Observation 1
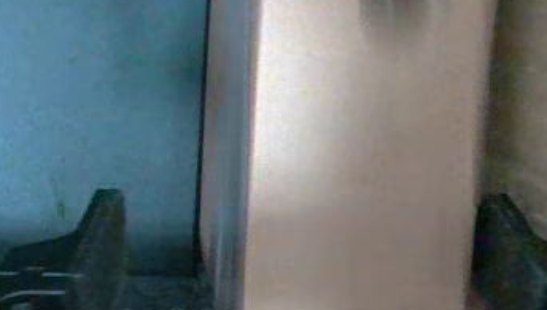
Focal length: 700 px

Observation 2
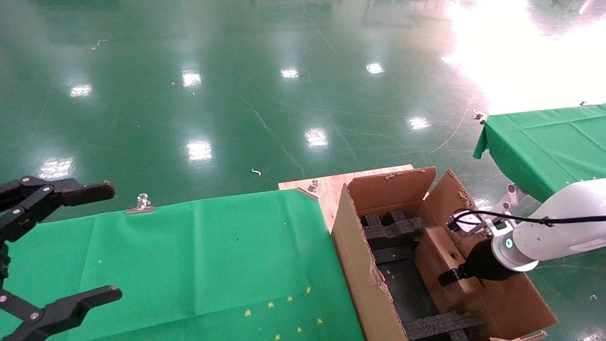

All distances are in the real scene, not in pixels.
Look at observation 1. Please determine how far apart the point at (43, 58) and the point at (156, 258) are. 3.5 inches.
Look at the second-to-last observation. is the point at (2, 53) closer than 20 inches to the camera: Yes.
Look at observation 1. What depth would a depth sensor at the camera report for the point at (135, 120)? 10.6 inches.
